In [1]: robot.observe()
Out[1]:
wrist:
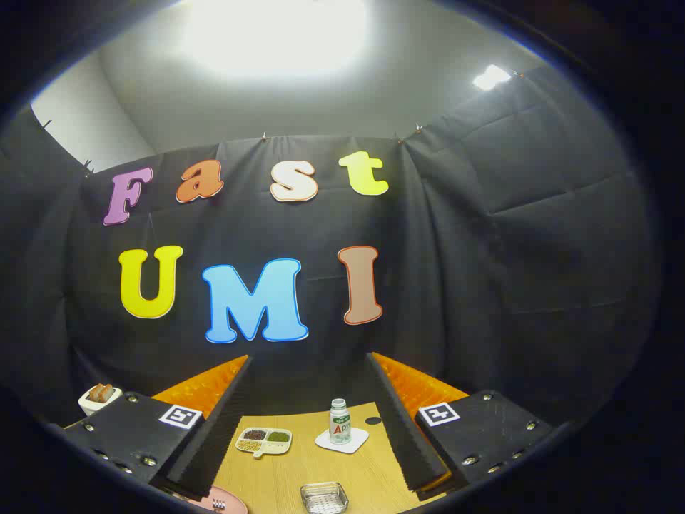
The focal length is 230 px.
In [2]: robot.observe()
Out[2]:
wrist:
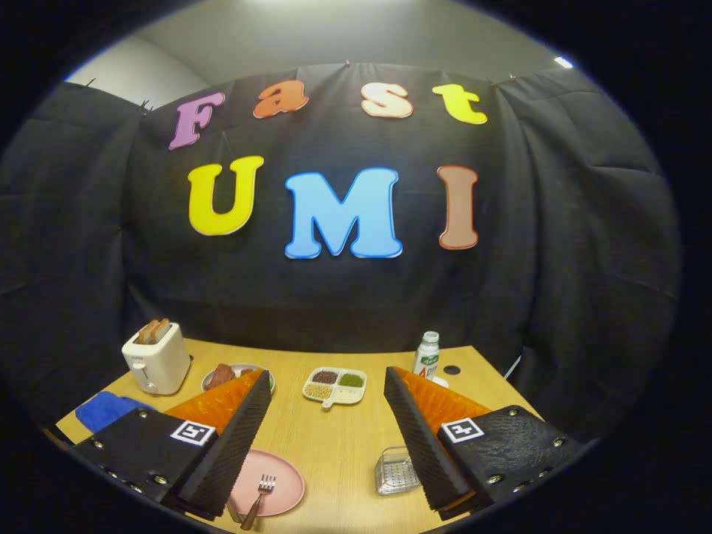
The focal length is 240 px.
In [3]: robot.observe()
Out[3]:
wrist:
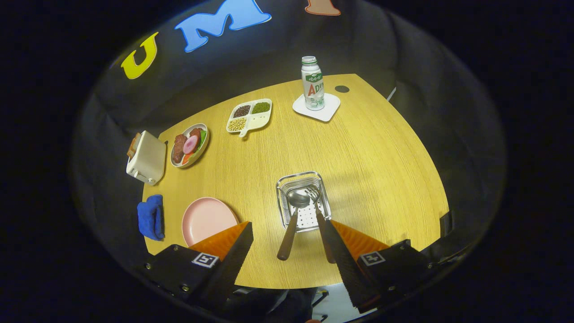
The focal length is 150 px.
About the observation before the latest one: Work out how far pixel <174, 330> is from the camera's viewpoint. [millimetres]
About 531 mm
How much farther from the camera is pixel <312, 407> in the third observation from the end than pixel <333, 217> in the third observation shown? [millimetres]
414 mm
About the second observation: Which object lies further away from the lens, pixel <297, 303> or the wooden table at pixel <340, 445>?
Pixel <297, 303>
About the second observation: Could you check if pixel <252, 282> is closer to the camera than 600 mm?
No
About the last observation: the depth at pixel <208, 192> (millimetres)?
About 369 mm
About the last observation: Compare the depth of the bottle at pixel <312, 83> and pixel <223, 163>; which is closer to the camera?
The bottle at pixel <312, 83>
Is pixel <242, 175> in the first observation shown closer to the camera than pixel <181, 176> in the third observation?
No
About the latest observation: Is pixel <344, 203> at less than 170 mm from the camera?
No
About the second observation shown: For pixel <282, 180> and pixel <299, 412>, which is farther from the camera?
Pixel <282, 180>
